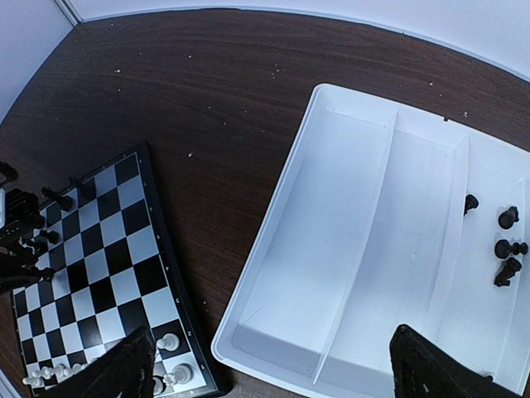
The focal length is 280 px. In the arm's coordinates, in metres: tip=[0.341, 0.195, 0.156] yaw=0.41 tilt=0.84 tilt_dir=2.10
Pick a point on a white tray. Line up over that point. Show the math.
White tray: pixel (348, 249)
Going straight down, the gripper lands at: (297, 328)
Gap right in the picture: about 0.047 m
Gap up in the picture: about 0.067 m
Picture right, in the arm's axes = (cos(yaw), sin(yaw)) = (cos(0.41), sin(0.41)) = (0.917, 0.399)
Picture up, in the arm's axes = (-sin(yaw), cos(yaw)) = (-0.399, 0.917)
Move = gap right * picture right + gap up * picture up = 0.047 * (0.917, 0.399) + 0.067 * (-0.399, 0.917) = (0.016, 0.080) m
Goal = tip + move = (0.341, 0.195) + (0.016, 0.080) = (0.357, 0.275) m
Length of the move = sqrt(0.016^2 + 0.080^2) = 0.082 m
Already lined up (within 0.02 m)? 0.082 >= 0.02, so no
